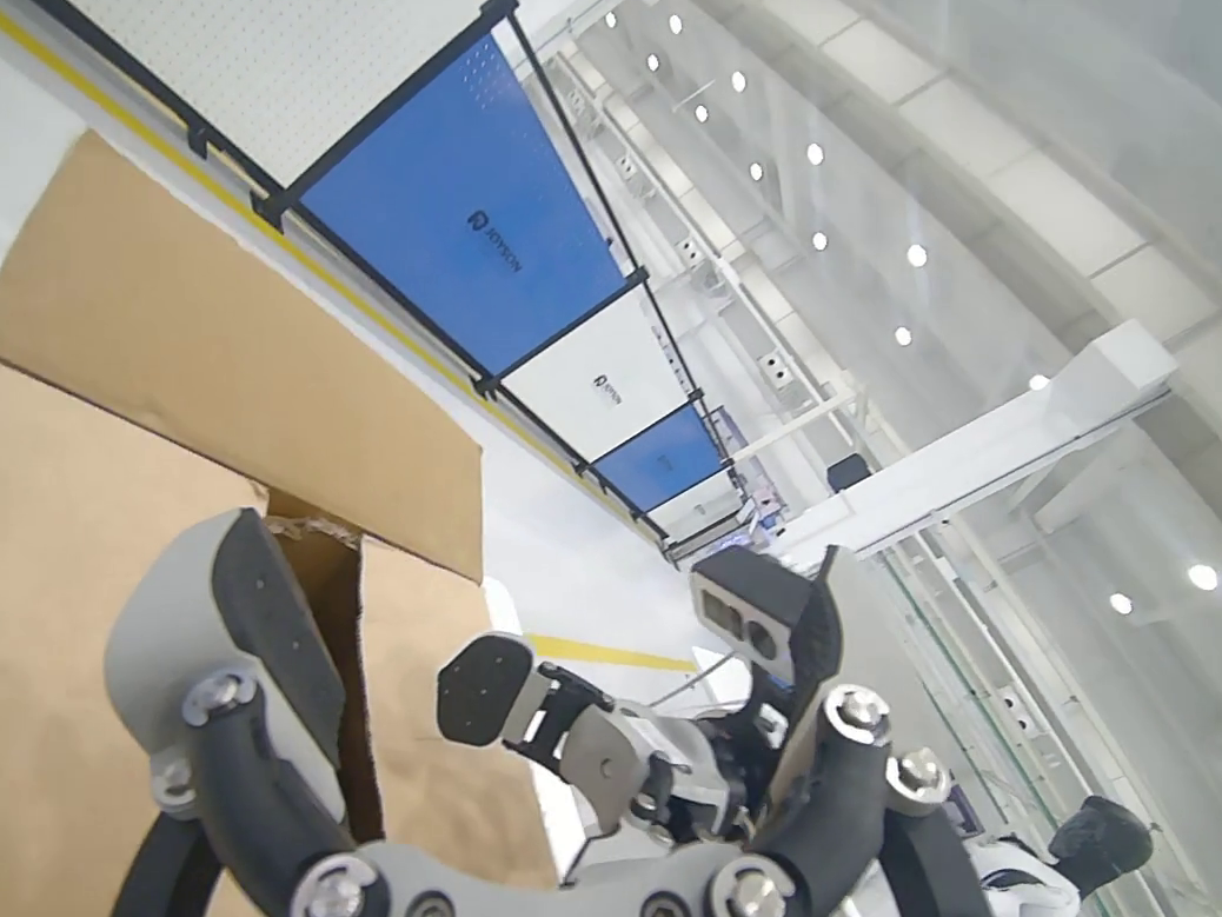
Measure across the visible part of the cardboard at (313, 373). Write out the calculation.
Real span: about 28.7 cm
Endpoints: (20, 235), (479, 452)
Span in the image = sqrt((479 - 20)^2 + (452 - 235)^2) = 508 px
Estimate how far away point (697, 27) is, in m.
9.09
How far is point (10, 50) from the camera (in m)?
1.24
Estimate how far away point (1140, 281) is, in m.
5.69
